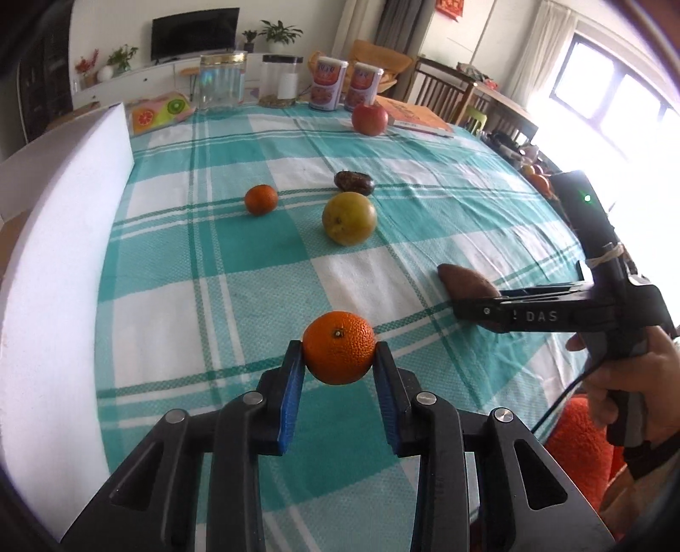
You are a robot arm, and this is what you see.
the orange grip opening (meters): 0.03
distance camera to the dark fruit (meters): 0.27
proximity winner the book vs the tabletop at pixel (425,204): tabletop
